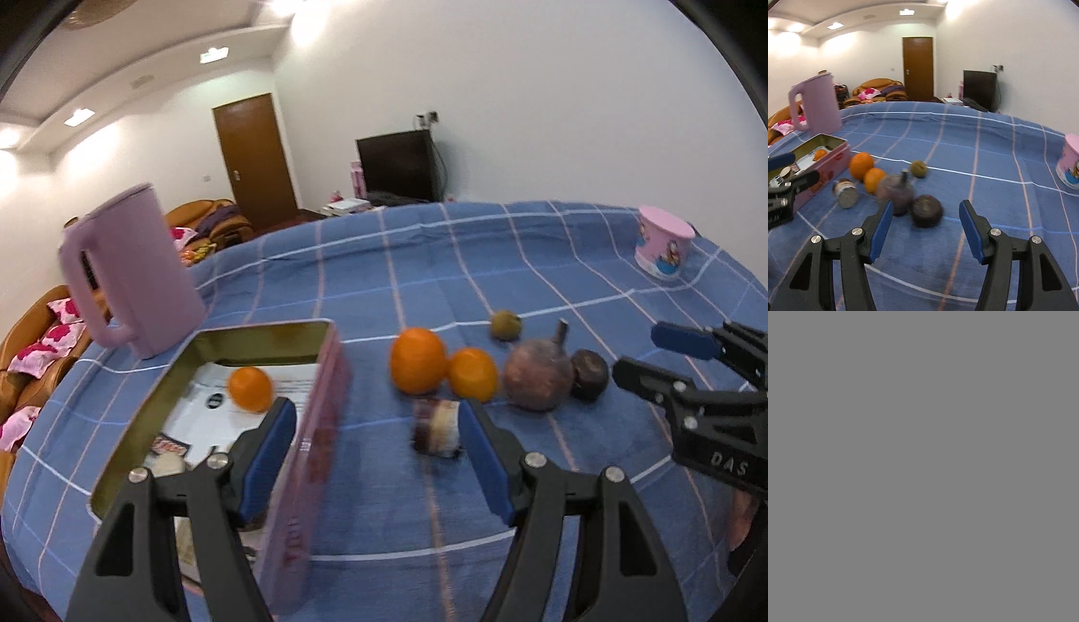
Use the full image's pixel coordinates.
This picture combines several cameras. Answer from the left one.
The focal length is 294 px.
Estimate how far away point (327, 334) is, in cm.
20.4
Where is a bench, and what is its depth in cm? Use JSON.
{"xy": [481, 248], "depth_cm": 35.7}
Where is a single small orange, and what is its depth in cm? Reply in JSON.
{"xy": [250, 389], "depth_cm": 20.2}
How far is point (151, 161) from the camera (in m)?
2.582
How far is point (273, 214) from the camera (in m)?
3.951
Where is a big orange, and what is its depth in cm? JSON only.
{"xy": [416, 360], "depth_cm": 18.7}
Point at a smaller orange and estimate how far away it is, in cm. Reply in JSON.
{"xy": [473, 379], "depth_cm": 18.1}
